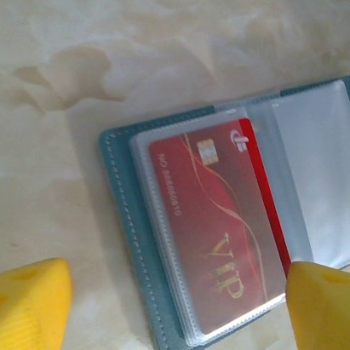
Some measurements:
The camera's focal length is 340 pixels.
Please tell me the depth of the card holder seen at x=116, y=178 as seen from the camera. Answer in cm.
14.0 cm.

What's the distance to the red card seen at x=204, y=212 from the camera position (cm)?
14.7 cm.

How long does the red card seen at x=204, y=212 measure from end to end (cm)?
8.4 cm.

Please determine how far apart the red card seen at x=204, y=212 and the card holder seen at x=116, y=178 are. Answer in cm.
4.0 cm.

